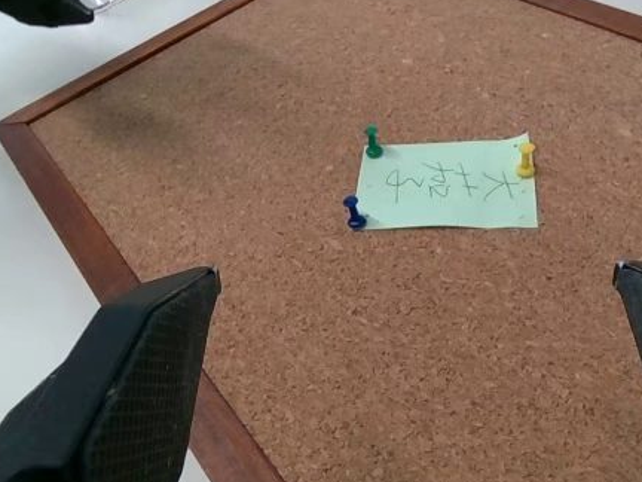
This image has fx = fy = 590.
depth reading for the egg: Not in the image
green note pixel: (x=449, y=185)
